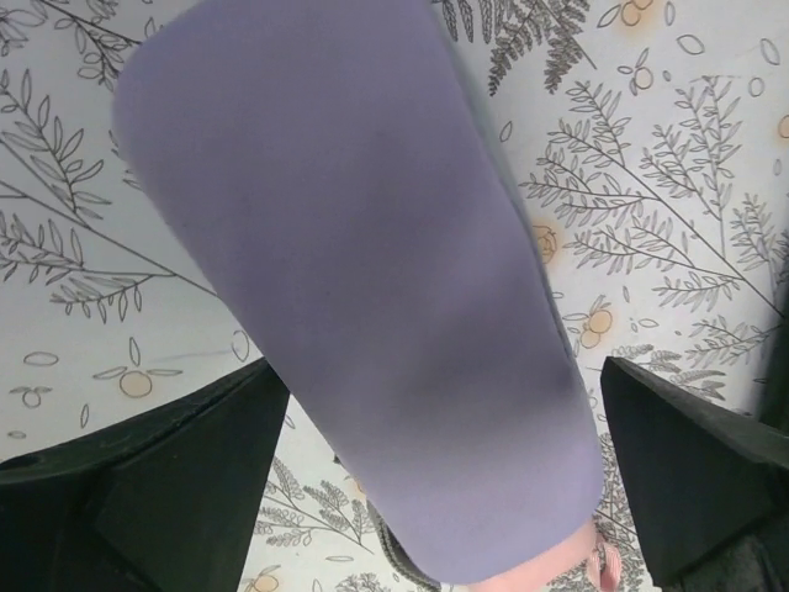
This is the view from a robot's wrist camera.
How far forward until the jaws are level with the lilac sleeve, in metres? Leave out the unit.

0.005

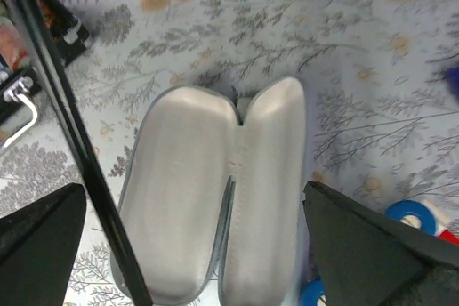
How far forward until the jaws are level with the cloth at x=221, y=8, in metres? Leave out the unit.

0.295

